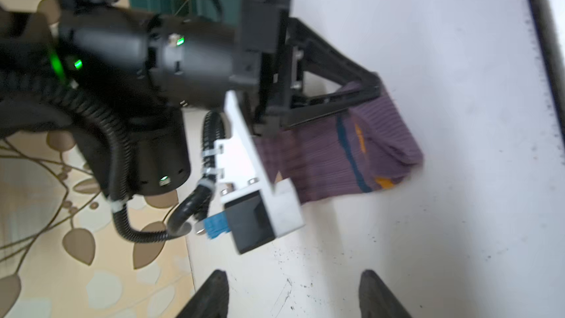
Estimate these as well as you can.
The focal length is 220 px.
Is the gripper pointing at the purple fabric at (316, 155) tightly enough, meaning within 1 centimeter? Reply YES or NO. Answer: NO
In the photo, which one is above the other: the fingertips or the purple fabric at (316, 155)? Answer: the purple fabric at (316, 155)
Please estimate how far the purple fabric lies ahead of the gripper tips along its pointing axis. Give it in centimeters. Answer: 13.4 centimeters
